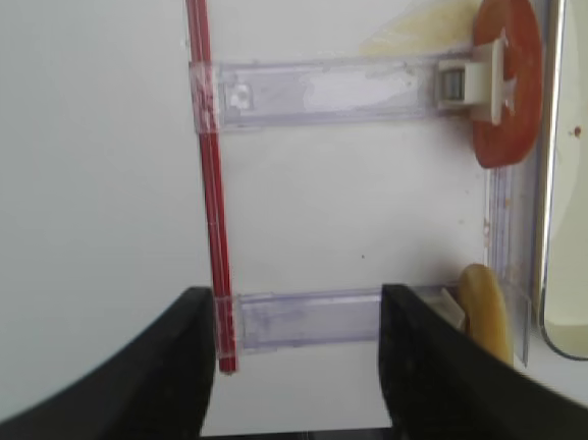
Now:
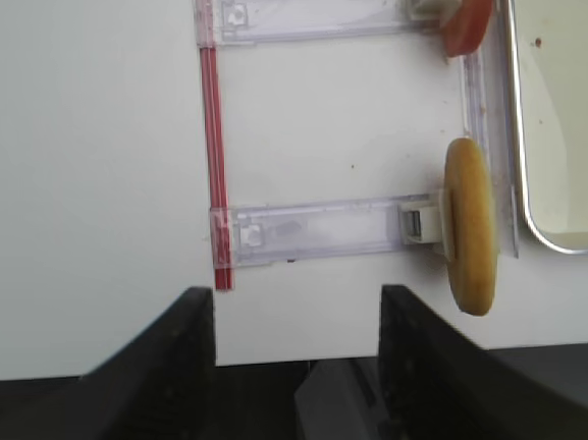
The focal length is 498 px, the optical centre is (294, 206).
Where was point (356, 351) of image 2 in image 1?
[358, 425]
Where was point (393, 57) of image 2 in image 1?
[415, 144]
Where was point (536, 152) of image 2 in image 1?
[558, 246]
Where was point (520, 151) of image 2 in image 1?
[541, 258]
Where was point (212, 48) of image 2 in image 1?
[213, 133]
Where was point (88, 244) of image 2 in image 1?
[91, 330]
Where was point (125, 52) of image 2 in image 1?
[116, 134]
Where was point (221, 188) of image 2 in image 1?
[226, 278]
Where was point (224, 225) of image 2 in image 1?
[228, 314]
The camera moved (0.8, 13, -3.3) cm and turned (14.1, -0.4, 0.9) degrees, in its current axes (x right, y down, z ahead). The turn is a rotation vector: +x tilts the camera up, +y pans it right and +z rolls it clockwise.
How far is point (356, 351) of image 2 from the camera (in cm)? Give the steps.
Match in image 1: (358, 425)
Lens distortion: small
With the camera's turn undone = (358, 425) rotated by (-14.1, 0.4, -0.9) degrees = (377, 592)
Shift in y = 592 − 351 = 241 px
Pixels from centre = 592 − 206 = 386 px
Depth = (focal length × move down − pixels from centre × move ahead) ÷ shift = (498 × 13 − 386 × (-3.3)) ÷ 241 = (6474 − (-1273.8)) ÷ 241 = 7747.8 ÷ 241 = 32.1 cm
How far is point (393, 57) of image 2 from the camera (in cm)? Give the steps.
Match in image 1: (415, 144)
Lens distortion: small
With the camera's turn undone = (415, 144) rotated by (-14.1, 0.4, -0.9) degrees = (419, 265)
Shift in y = 265 − 57 = 208 px
Pixels from centre = 265 − 206 = 59 px
Depth = (focal length × move down − pixels from centre × move ahead) ÷ shift = (498 × 13 − 59 × (-3.3)) ÷ 208 = (6474 − (-194.7)) ÷ 208 = 6668.7 ÷ 208 = 32.1 cm
